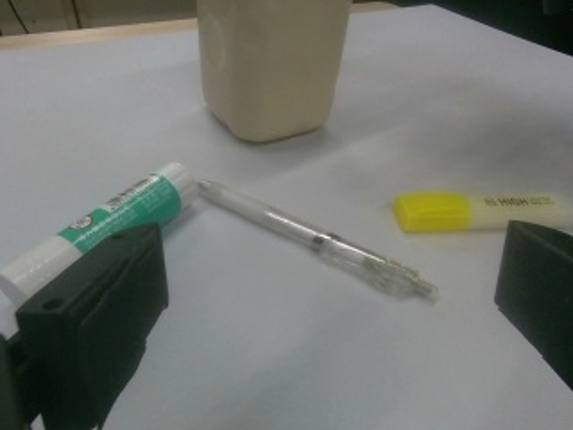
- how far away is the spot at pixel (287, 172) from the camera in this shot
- 255 mm
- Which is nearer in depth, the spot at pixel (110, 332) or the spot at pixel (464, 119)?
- The spot at pixel (110, 332)
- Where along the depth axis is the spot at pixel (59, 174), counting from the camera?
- 231 mm
